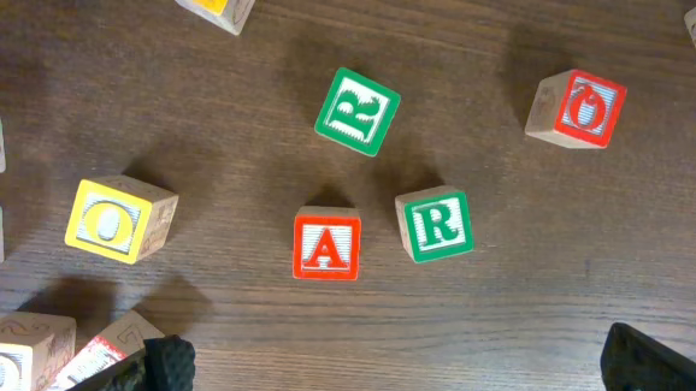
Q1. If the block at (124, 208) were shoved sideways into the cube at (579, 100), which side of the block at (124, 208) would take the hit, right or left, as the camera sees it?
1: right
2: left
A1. 1

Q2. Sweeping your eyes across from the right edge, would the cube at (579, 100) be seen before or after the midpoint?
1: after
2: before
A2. 2

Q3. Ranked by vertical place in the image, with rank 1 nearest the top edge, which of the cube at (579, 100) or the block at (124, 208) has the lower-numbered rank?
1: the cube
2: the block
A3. 1

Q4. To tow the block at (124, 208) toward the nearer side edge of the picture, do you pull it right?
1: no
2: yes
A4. 1

